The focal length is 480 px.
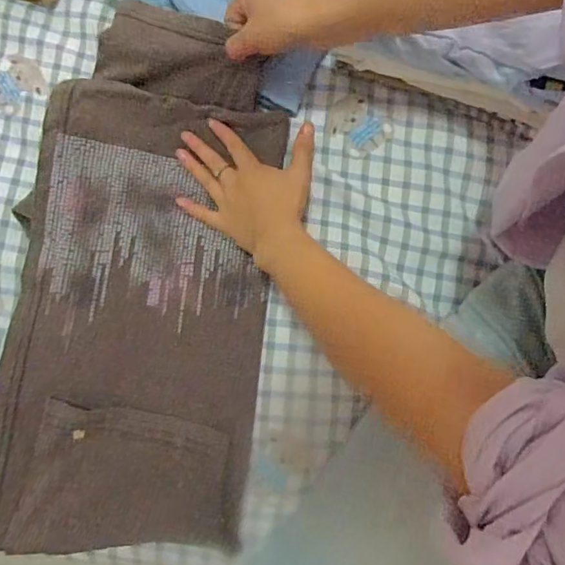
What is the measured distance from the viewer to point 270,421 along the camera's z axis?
0.400m

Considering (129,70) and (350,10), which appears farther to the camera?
(129,70)

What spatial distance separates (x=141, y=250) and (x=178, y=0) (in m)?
0.223

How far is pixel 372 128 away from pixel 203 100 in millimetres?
154

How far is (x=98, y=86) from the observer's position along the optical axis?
40.2 centimetres

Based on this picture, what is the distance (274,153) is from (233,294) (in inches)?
5.04

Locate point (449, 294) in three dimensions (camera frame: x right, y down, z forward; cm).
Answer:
(15.1, 1.0, 43.6)

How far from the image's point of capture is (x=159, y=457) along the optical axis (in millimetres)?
389

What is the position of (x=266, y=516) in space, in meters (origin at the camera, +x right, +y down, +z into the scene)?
(-0.013, 0.185, 0.400)

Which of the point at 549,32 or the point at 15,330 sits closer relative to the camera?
the point at 549,32

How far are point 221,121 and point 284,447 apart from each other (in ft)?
0.928

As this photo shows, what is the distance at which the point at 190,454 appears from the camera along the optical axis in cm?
39.3

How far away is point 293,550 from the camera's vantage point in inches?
15.64

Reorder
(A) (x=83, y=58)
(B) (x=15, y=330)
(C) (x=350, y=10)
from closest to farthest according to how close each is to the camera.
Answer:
1. (C) (x=350, y=10)
2. (B) (x=15, y=330)
3. (A) (x=83, y=58)

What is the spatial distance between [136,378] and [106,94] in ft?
0.792

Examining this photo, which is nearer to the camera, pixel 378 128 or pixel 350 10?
pixel 350 10

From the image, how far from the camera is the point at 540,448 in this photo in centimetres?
18.2

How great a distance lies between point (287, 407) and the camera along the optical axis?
40.0 centimetres

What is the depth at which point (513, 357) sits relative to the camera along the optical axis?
348 millimetres

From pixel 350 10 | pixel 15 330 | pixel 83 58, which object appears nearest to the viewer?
pixel 350 10

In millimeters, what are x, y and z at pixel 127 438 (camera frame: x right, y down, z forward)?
(-120, 119, 386)

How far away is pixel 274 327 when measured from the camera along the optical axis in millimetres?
405

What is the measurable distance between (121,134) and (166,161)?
0.148 ft
